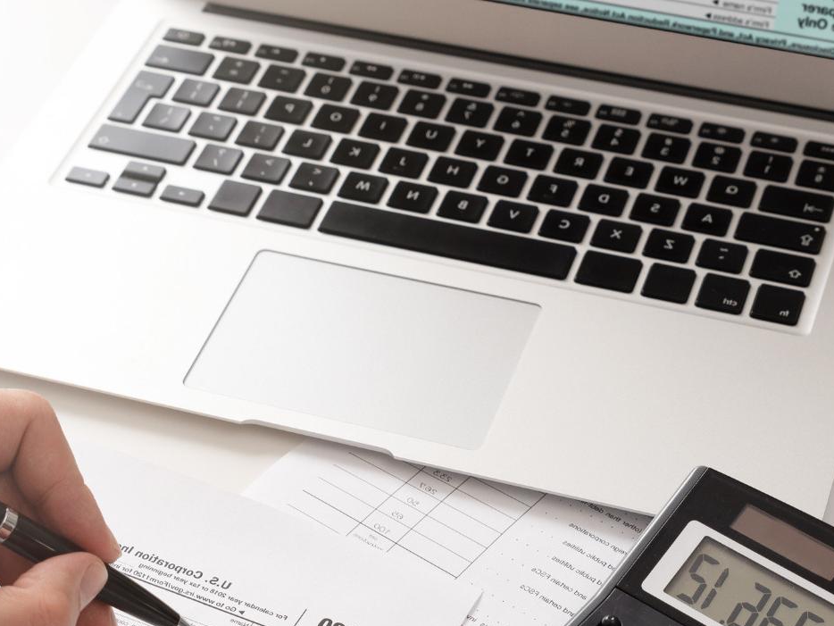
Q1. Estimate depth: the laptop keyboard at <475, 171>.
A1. Around 744 mm.

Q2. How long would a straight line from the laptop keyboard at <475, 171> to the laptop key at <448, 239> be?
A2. Around 37 mm.

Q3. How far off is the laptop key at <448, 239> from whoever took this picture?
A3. Around 722 mm.

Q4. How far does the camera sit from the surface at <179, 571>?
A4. Around 631 mm.

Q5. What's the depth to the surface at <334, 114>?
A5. Around 769 mm.

